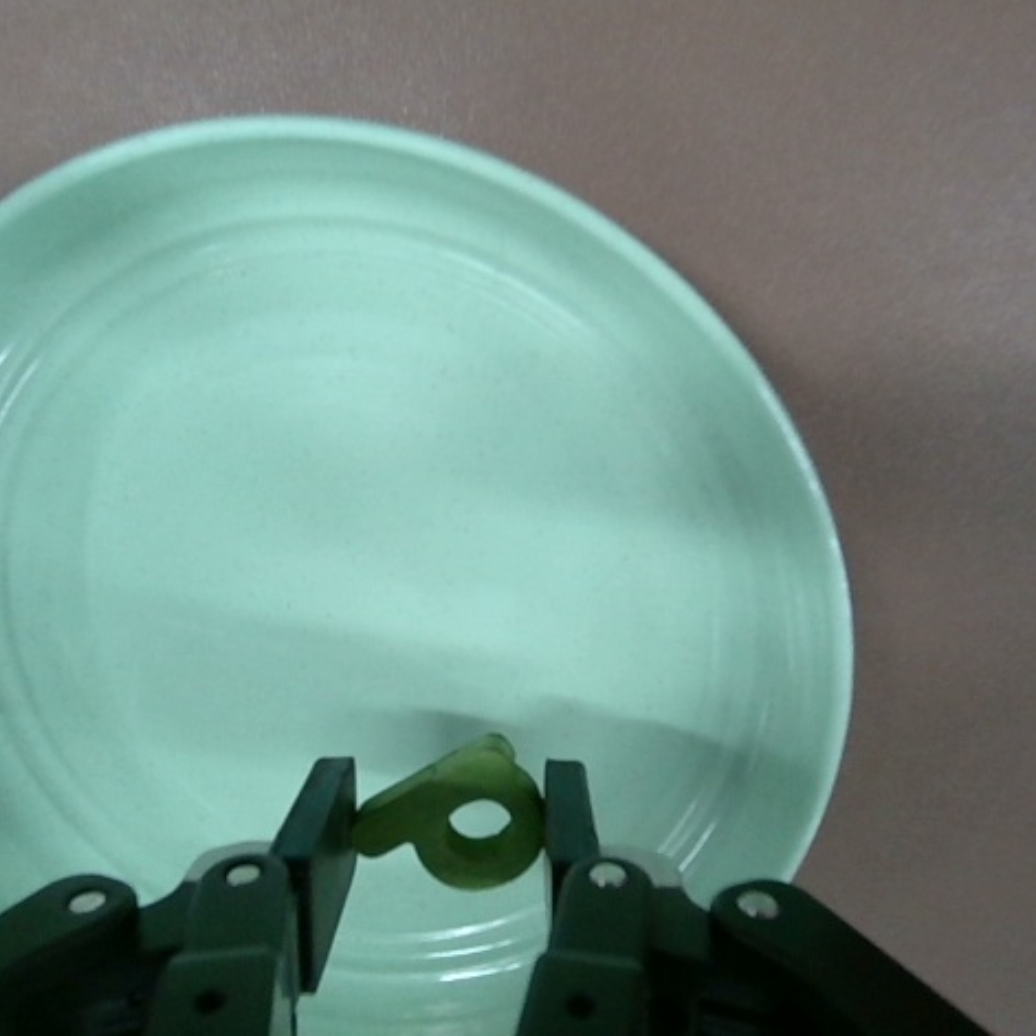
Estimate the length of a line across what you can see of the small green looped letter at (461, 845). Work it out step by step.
Real size ~ 2.6 cm
Endpoints: (419, 769), (487, 890)
Apparent size = sqrt((487 - 419)**2 + (890 - 769)**2) = 139 px
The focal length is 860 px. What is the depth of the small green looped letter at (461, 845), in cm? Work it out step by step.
Distance from the camera = focal length * real size / apparent size = 860 * 2.6 / 139 = 16.1 cm
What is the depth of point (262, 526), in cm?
17.9
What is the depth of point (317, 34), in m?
0.156
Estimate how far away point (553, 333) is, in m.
0.160
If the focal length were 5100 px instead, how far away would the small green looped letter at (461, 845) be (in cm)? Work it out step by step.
Distance from the camera = focal length * real size / apparent size = 5100 * 2.6 / 139 = 95.4 cm
